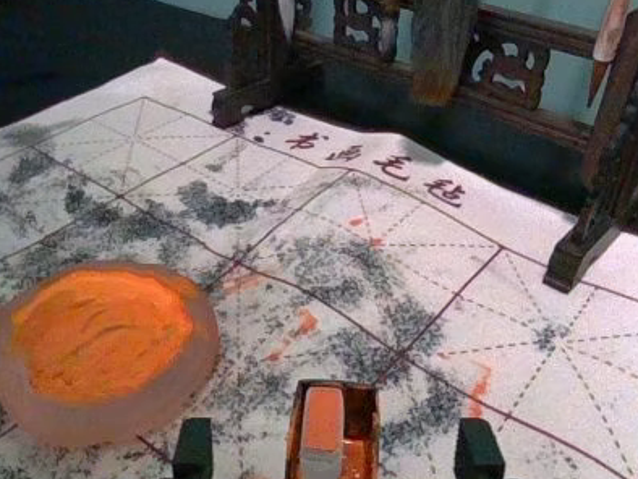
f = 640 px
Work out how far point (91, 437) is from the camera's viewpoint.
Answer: 235 millimeters or so.
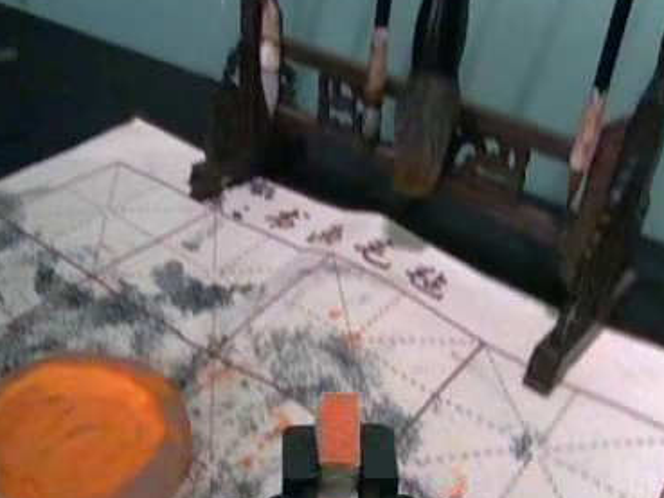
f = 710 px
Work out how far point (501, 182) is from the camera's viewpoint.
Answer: 374 millimeters or so.
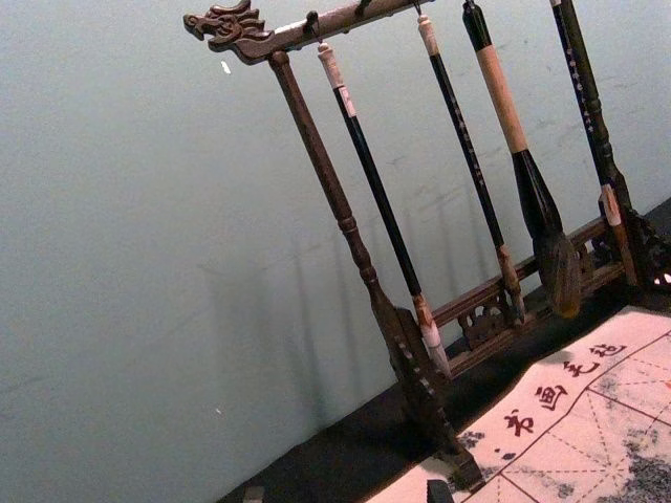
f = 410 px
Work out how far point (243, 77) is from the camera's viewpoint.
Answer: 358 millimeters or so.
